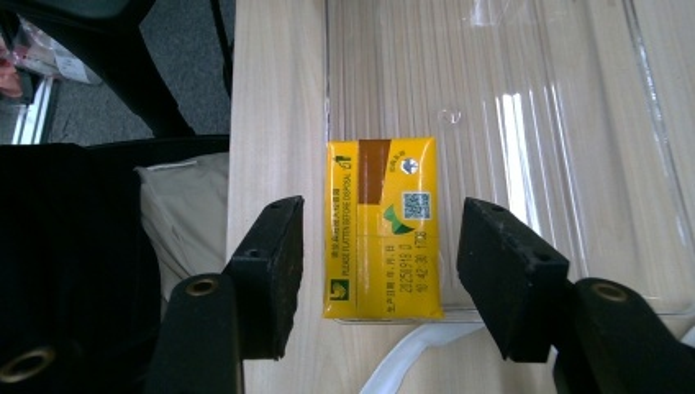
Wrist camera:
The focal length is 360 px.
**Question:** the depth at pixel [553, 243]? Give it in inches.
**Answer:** 8.9

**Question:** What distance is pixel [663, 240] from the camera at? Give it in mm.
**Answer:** 222

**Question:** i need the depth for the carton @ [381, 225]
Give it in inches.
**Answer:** 4.8

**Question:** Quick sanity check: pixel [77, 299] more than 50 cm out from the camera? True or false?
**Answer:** False.

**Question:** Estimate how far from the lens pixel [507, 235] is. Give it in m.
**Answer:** 0.077

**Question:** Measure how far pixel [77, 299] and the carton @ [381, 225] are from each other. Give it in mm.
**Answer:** 258

